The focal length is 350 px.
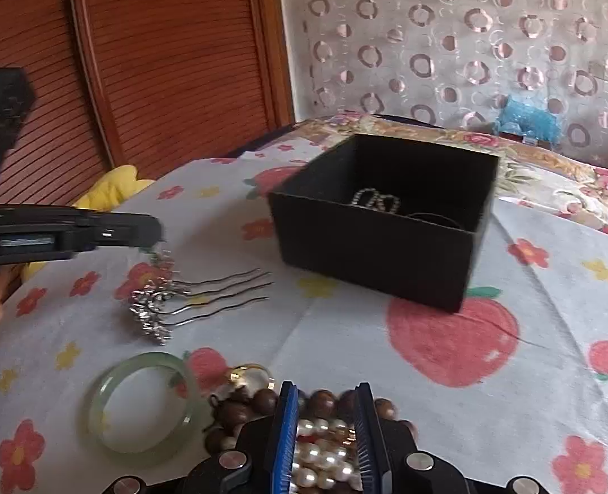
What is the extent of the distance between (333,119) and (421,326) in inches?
53.39

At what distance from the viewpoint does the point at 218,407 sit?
0.151 m

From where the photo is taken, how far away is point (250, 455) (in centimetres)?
7.3

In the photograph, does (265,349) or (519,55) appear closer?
(265,349)

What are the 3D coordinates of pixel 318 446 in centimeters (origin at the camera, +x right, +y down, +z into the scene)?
(0.5, 7.7, 11.8)

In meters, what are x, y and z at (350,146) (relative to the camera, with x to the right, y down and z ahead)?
(0.038, -0.087, 0.290)

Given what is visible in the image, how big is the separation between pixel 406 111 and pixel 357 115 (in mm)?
704

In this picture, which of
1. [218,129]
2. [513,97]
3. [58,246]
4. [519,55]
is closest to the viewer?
[58,246]

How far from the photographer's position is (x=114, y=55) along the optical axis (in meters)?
0.736

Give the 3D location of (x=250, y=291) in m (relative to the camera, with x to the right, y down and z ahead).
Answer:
(-0.035, 0.029, 0.229)

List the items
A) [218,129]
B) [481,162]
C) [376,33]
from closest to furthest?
[481,162]
[218,129]
[376,33]

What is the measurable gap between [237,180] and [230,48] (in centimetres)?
96.7

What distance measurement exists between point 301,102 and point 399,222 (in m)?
2.351

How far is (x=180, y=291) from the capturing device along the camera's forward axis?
0.241 m

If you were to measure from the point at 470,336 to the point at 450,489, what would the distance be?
129mm

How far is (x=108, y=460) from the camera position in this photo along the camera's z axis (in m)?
0.136

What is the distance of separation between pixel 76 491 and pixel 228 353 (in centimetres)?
12.3

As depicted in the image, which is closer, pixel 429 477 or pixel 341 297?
pixel 429 477

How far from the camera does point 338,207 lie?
0.190 meters

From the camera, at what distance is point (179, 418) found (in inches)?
6.09

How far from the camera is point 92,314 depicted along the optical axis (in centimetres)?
23.7

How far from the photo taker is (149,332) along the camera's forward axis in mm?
208

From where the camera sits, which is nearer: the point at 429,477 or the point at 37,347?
the point at 429,477
